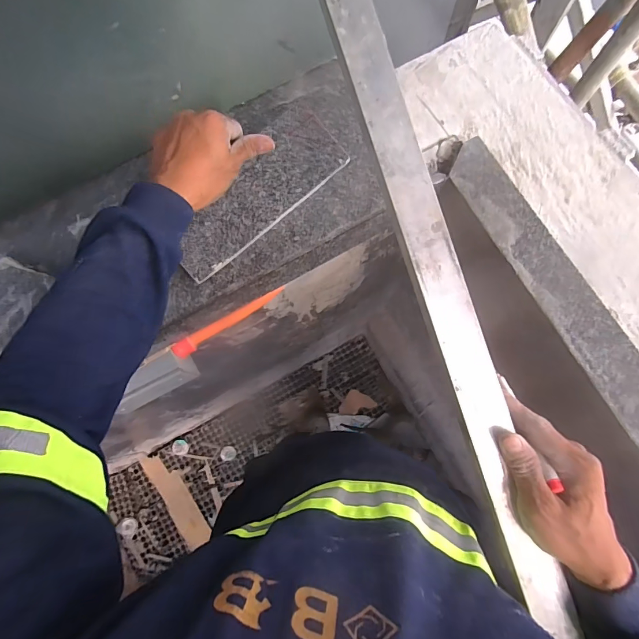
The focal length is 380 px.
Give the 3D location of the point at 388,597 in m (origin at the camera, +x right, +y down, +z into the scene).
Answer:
(0.039, 0.158, 0.214)

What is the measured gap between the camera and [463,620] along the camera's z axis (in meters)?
0.224

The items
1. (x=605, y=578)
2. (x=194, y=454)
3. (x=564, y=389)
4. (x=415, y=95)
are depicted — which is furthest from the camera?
(x=194, y=454)

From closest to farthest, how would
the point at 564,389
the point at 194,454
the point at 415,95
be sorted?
1. the point at 564,389
2. the point at 415,95
3. the point at 194,454

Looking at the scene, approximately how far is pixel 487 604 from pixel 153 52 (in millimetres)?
739

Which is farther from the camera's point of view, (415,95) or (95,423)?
(415,95)

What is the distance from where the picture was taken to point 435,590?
0.803 ft

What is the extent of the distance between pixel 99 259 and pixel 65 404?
0.118 meters

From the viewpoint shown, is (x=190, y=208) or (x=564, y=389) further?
(x=564, y=389)

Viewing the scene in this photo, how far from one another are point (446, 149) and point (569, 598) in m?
0.471

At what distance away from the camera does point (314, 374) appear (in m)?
1.452

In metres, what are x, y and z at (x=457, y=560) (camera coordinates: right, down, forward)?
(0.102, 0.178, 0.280)

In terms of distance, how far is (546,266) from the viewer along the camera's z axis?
41.0cm

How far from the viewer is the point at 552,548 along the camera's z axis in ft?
0.970

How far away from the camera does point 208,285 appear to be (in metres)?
0.420

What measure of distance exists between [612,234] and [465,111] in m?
0.228

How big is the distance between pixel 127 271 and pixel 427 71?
1.470 ft

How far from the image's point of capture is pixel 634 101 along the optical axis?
3.364ft

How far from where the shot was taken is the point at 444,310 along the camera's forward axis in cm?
32.1

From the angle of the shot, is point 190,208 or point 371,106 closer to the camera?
point 371,106

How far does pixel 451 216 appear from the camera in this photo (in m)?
0.452

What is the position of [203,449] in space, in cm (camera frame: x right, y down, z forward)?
(-45.0, 50.6, 146.6)

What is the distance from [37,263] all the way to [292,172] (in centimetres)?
31.8
